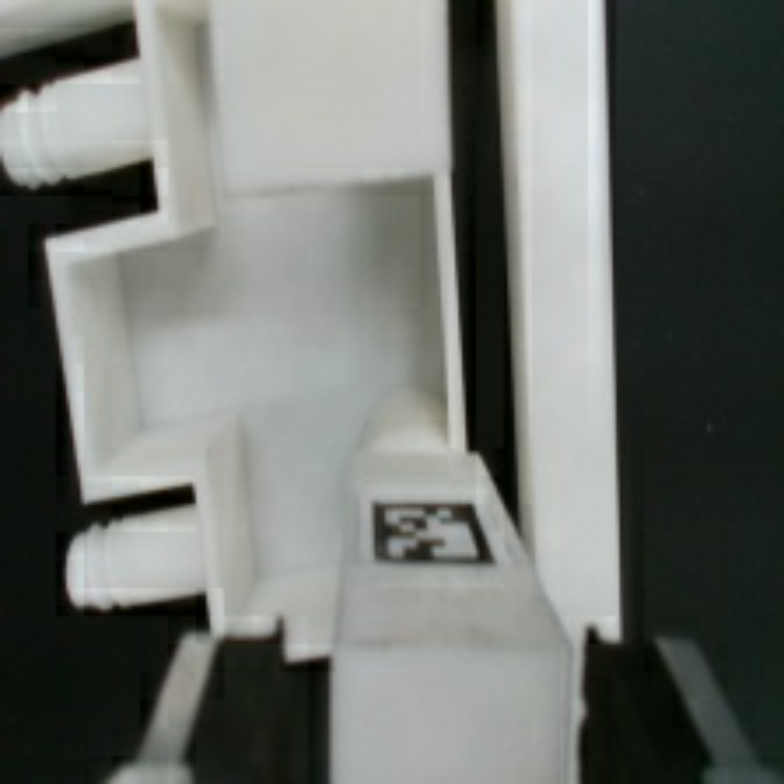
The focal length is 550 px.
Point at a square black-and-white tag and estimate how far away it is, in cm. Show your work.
Position in the image: (404, 533)
Edge pixels: (376, 533), (481, 533)
Apparent size = 481 - 376 = 105 px
Real size ≈ 1.9 cm
Distance = focal length * real size / apparent size = 550 * 1.9 / 105 = 10.0 cm
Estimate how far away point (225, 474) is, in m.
0.16
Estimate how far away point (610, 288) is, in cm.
13.0
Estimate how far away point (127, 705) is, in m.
0.18
